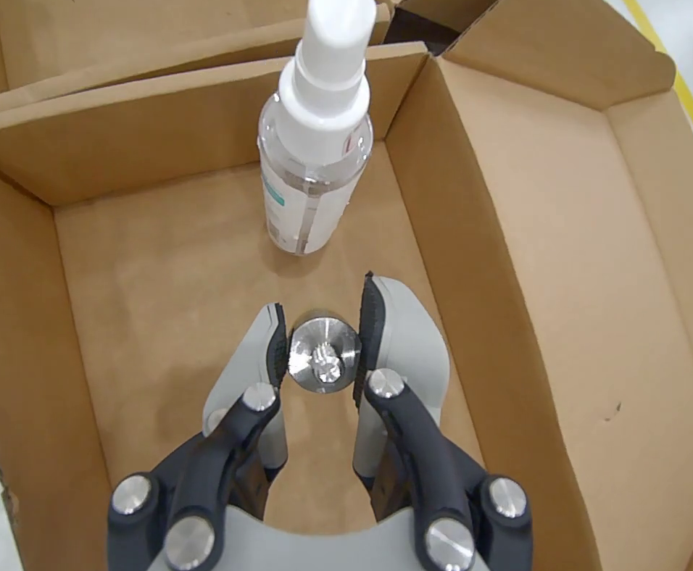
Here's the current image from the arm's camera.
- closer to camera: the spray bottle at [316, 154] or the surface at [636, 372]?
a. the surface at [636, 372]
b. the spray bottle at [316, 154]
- b. the spray bottle at [316, 154]
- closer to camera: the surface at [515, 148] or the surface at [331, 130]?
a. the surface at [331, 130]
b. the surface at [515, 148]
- a. the surface at [331, 130]
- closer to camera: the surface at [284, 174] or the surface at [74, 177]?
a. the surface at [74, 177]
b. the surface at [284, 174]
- b. the surface at [284, 174]
